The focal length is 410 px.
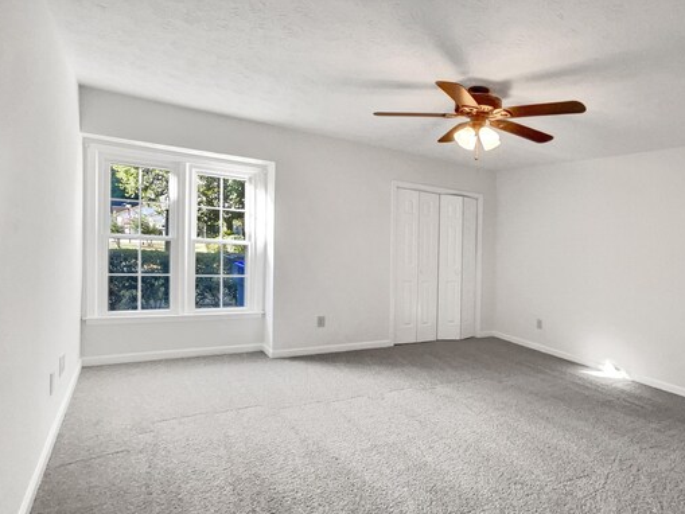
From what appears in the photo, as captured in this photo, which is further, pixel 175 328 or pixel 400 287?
pixel 400 287

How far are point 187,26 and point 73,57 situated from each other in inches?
45.8

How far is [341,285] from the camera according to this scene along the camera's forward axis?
15.8 feet

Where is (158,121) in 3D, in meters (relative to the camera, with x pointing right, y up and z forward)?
(-1.69, 1.24, 3.92)

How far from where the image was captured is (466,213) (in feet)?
18.9

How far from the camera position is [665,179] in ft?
12.8

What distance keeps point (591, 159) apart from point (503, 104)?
2.05 m

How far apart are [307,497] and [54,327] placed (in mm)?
1853

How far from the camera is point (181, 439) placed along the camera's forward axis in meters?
2.57

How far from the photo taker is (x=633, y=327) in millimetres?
4114

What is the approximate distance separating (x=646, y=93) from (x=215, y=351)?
14.4 ft

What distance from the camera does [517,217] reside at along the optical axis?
18.3ft

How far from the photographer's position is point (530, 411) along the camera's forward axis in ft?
10.2

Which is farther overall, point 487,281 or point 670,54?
point 487,281

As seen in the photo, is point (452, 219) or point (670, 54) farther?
point (452, 219)

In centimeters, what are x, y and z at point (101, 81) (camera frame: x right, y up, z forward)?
(-195, 141, 348)

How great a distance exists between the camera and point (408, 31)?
2.31 meters

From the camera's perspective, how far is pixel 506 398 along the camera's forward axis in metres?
3.36

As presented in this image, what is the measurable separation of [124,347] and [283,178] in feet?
7.67

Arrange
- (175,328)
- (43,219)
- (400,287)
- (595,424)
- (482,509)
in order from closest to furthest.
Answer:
(482,509) → (43,219) → (595,424) → (175,328) → (400,287)

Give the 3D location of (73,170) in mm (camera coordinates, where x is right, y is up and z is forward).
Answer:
(-2124, 678, 3370)

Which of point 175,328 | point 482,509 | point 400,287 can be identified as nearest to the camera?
point 482,509

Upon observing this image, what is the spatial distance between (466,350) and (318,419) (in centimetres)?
271
